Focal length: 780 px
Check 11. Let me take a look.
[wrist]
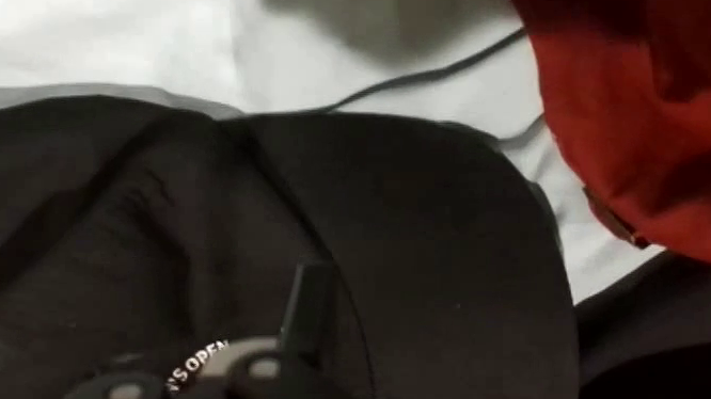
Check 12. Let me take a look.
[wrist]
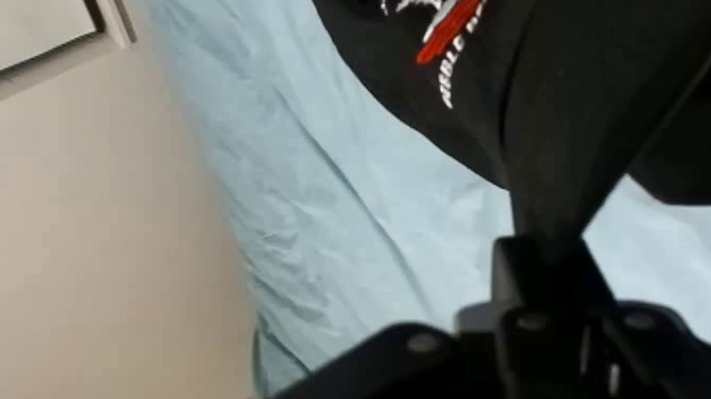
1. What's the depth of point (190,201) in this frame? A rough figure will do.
166 centimetres.
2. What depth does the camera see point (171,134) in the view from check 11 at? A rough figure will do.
27 centimetres.
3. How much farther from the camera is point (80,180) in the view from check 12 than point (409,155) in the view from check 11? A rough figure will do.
126 centimetres.
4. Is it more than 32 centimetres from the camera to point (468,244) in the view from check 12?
Yes.
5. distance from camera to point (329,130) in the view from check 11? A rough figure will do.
28 centimetres.
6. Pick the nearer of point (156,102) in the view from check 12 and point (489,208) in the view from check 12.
Point (489,208) in the view from check 12.
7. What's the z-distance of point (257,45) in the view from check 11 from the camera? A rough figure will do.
28 centimetres.
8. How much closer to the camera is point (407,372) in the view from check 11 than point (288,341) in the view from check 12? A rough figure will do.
123 centimetres.
